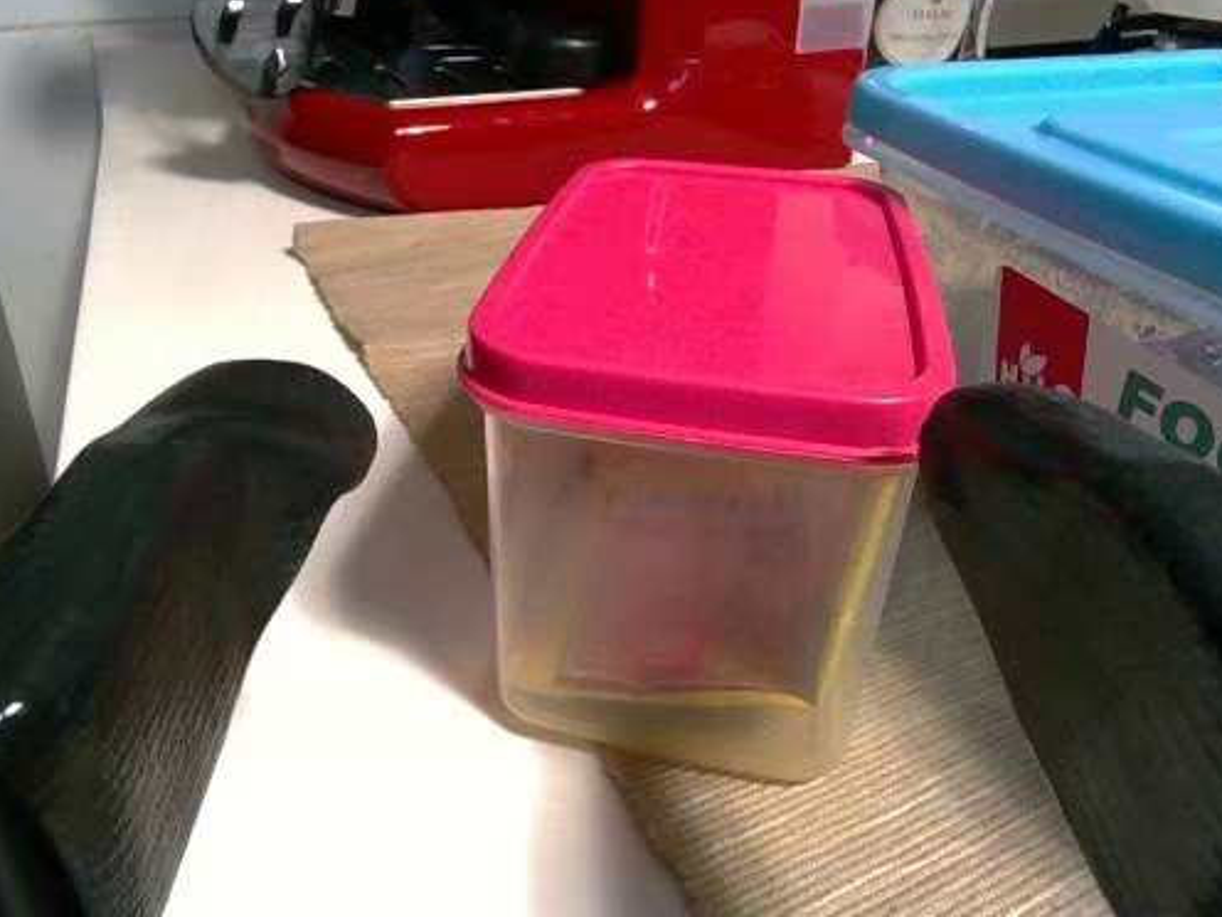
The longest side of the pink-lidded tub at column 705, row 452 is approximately 11 centimeters.
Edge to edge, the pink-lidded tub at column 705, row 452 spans 5 centimeters.
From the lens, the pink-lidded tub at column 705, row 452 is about 12 centimeters away.
